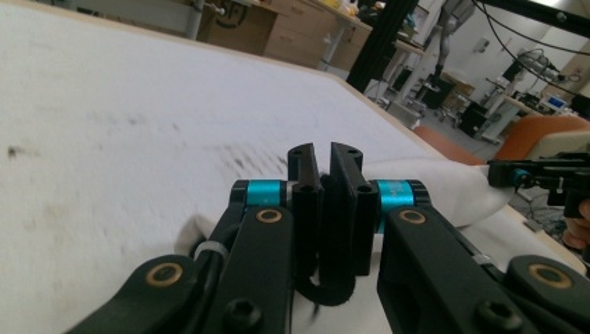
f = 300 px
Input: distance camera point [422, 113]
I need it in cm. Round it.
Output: 397 centimeters or so.
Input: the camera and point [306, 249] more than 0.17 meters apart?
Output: Nope
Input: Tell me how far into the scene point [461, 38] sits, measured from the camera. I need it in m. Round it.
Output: Estimated at 4.77 meters.
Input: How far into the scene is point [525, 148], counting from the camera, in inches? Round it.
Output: 48 inches from the camera.
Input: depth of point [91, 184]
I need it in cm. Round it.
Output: Close to 17 centimeters.
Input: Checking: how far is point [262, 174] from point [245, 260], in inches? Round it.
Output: Straight line: 7 inches.
